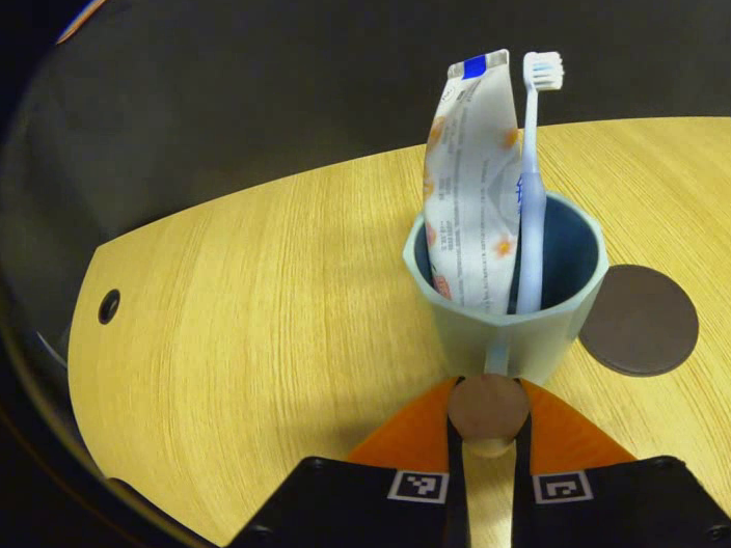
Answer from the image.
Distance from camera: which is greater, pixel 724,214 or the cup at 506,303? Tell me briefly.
Comparing pixel 724,214 with the cup at 506,303, the object at greater depth is pixel 724,214.

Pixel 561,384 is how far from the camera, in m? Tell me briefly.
The distance between the lens and pixel 561,384 is 0.21 meters.

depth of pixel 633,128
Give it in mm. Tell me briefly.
From where the picture was taken, pixel 633,128 is about 344 millimeters away.

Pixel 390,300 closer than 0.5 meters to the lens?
yes

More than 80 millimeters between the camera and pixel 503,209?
yes

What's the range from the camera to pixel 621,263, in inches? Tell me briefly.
Pixel 621,263 sits 10 inches from the camera.

